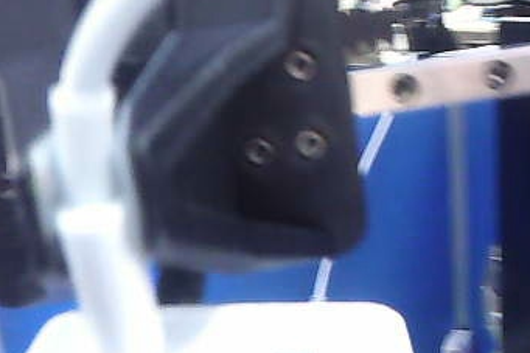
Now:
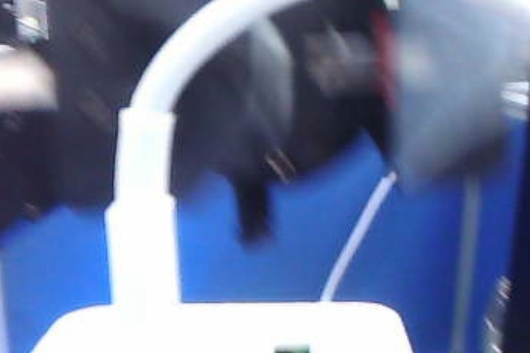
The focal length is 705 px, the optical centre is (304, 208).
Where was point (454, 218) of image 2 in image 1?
[443, 189]
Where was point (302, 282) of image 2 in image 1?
[296, 271]
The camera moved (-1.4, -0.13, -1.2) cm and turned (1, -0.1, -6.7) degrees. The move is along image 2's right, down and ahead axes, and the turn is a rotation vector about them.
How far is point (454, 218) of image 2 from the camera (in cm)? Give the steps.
In image 1: (443, 189)
Lens distortion: small
Without the rotation = (443, 189) rotated by (-1, 0.1, 6.7) degrees = (445, 218)
Parallax in x = 445 − 454 = -9 px, too small to triangulate
Depth by eye ≈ 93.7 cm
